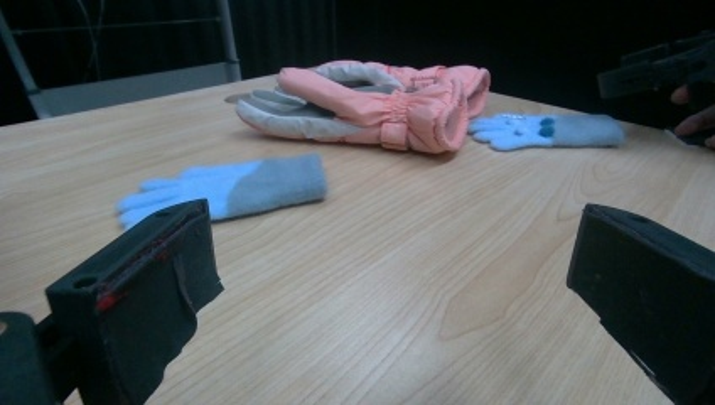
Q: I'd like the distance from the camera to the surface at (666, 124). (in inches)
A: 14.9 in
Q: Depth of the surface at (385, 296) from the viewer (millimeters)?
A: 178 mm
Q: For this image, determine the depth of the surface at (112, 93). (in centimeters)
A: 147.4 cm
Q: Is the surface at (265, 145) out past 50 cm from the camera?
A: no
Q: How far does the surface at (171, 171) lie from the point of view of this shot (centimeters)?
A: 29.2 cm
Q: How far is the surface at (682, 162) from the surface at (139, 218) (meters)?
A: 0.417 m
